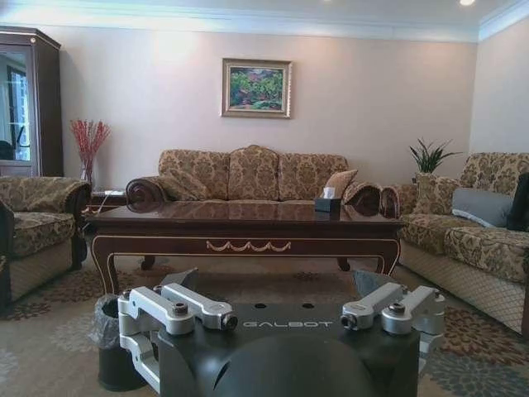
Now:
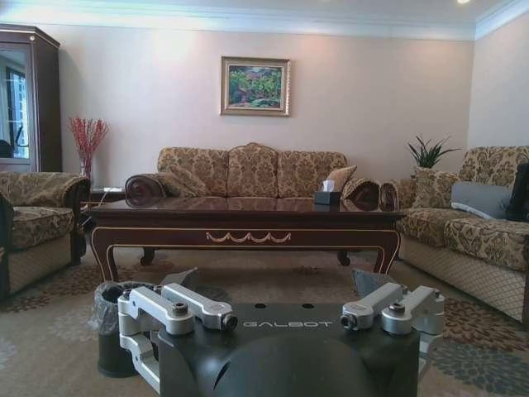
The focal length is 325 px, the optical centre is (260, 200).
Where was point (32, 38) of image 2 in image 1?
[33, 40]
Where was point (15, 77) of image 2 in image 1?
[16, 78]
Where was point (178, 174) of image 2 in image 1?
[179, 177]
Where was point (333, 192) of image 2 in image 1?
[333, 199]
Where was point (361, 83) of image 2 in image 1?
[363, 85]
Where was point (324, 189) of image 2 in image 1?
[324, 196]
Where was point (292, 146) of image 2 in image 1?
[293, 149]
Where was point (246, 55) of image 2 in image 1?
[248, 56]
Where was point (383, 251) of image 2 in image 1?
[382, 259]
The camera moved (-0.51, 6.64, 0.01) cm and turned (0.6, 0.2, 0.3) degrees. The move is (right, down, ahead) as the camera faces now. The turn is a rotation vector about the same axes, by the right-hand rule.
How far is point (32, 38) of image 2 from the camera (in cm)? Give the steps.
Match in image 1: (33, 40)
Lens distortion: small
With the camera's turn undone = (33, 40) rotated by (-0.6, -0.2, -0.3) degrees = (32, 45)
Shift in y = 45 - 38 = 7 px, too small to triangulate
Estimated depth ≈ 307.7 cm
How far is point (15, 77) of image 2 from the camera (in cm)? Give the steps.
Match in image 1: (16, 78)
Lens distortion: small
With the camera's turn undone = (16, 78) rotated by (-0.6, -0.2, -0.3) degrees = (15, 83)
Shift in y = 83 - 77 = 6 px, too small to triangulate
Estimated depth ≈ 316.0 cm
